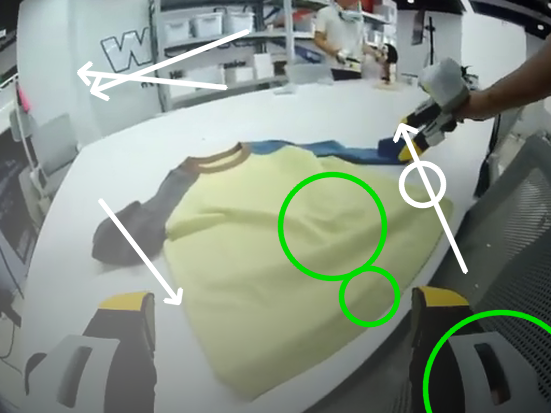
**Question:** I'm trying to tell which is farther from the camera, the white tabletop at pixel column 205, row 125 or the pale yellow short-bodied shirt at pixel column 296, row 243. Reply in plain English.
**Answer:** Looking at the white tabletop at pixel column 205, row 125 and the pale yellow short-bodied shirt at pixel column 296, row 243, the one further back is the white tabletop.

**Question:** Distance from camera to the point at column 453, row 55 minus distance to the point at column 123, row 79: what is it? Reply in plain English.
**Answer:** How much farther the point at column 453, row 55 is than the point at column 123, row 79 from the camera: 115.3 cm.

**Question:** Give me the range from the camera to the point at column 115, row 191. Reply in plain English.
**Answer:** The range from the camera to the point at column 115, row 191 is 39.7 cm.

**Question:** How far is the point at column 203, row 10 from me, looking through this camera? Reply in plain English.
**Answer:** Along the camera's viewing axis, the point at column 203, row 10 is 190.2 cm out.

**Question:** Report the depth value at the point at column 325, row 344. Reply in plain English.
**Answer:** In camera coordinates, the point at column 325, row 344 has a depth of 16.0 cm.

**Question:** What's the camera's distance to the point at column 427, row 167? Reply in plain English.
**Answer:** From where the picture was taken, the point at column 427, row 167 is about 37.9 cm away.

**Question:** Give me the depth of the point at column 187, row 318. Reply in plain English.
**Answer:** The point at column 187, row 318 is at a depth of 19.0 cm.

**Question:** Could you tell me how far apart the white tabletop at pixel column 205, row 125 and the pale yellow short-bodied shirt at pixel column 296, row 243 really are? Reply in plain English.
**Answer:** Measured in 3D, the distance from the white tabletop at pixel column 205, row 125 to the pale yellow short-bodied shirt at pixel column 296, row 243 is 60.5 cm.

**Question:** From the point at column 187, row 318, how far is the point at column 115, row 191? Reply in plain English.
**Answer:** From the point at column 187, row 318 to the point at column 115, row 191 it is 35.3 cm.

